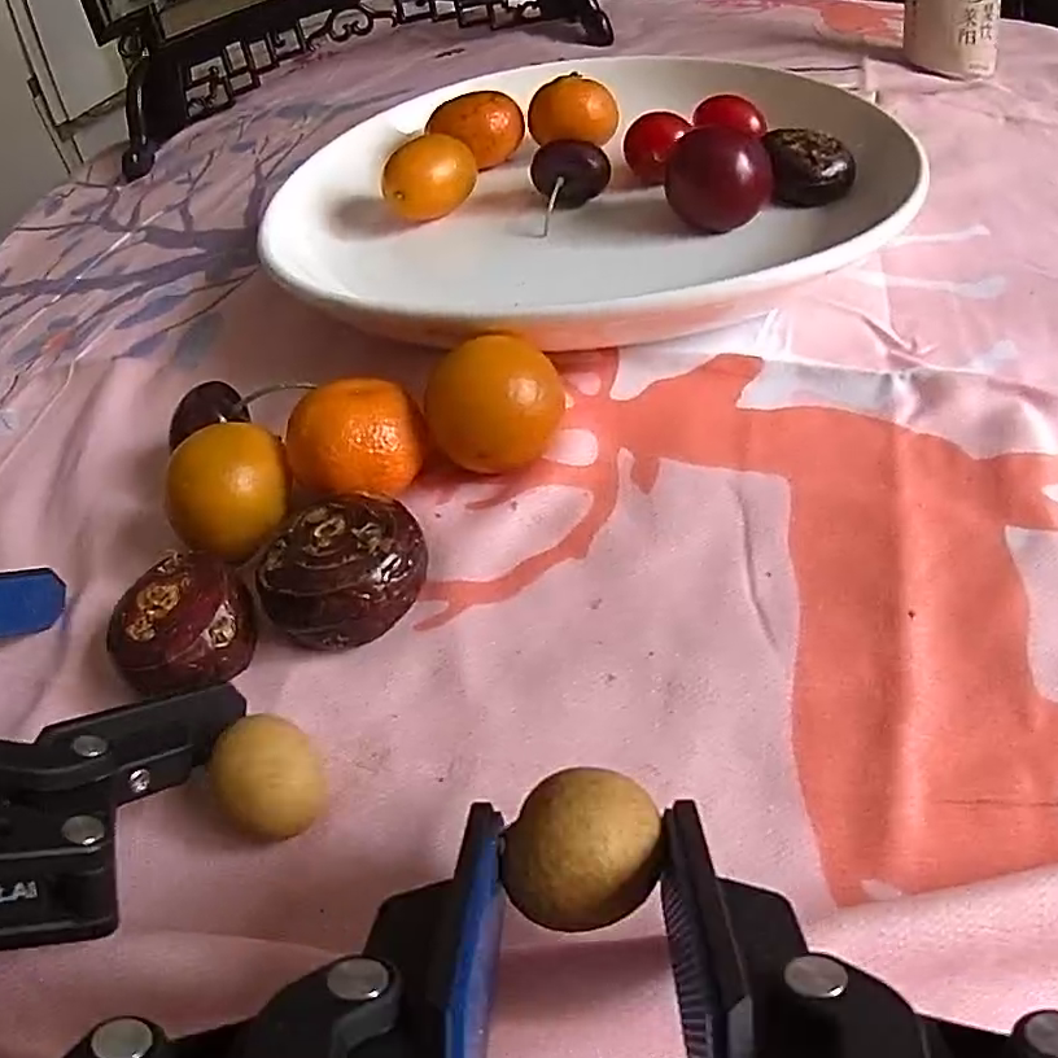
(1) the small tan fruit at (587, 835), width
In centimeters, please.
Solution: 2.2 cm.
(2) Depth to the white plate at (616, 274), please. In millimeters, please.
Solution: 255 mm.
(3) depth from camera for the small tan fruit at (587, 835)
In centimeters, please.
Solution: 10.9 cm.
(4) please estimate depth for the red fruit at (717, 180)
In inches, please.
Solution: 9.6 in.
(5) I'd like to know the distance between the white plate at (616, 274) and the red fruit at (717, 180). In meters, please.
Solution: 0.050 m.
